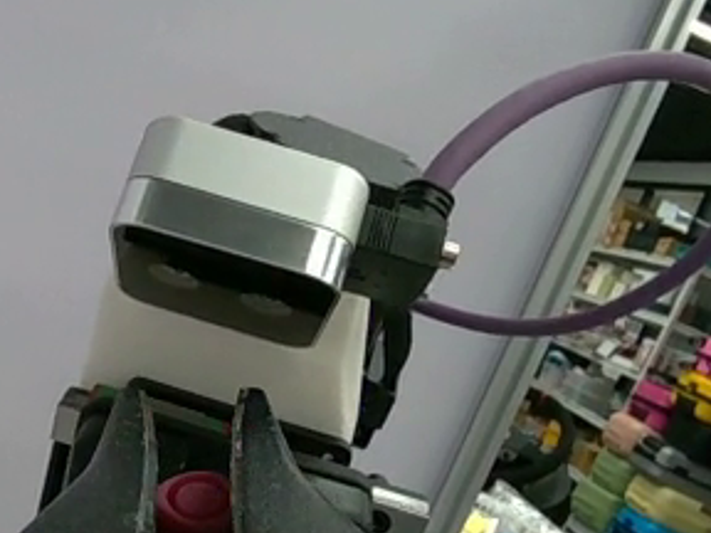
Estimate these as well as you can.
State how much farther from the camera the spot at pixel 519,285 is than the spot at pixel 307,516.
About 790 mm
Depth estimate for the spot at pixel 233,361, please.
About 192 mm
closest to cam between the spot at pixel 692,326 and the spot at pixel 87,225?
The spot at pixel 87,225
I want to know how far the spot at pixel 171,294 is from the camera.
About 177 mm
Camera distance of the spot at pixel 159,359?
About 192 mm
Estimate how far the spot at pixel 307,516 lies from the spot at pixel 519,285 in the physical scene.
About 803 mm
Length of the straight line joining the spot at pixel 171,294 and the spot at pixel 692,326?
About 5709 mm
